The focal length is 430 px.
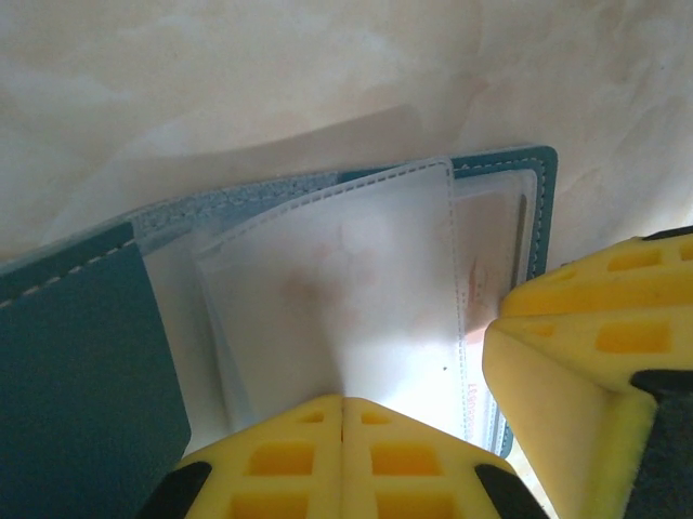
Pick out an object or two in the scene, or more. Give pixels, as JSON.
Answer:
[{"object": "clear sleeve", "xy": [336, 281]}]

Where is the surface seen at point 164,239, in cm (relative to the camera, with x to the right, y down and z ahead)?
(-2.9, -0.4, 7.0)

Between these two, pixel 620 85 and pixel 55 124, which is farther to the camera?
pixel 620 85

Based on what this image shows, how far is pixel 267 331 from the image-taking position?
0.082 meters

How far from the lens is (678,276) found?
0.080 meters

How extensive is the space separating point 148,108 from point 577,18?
95 millimetres

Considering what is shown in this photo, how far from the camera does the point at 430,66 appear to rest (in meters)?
0.086

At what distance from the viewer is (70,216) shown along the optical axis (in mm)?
69

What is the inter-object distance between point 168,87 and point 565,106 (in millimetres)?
92

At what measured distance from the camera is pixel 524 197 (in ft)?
0.329

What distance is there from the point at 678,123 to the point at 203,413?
0.495ft

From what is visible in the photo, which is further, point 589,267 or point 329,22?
point 589,267

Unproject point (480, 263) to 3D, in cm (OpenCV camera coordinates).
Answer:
(3.3, 0.0, 10.0)

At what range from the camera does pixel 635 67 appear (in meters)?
0.109

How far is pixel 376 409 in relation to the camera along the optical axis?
8.3cm

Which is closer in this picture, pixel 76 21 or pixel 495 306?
pixel 76 21

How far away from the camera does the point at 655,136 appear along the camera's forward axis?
0.122 meters
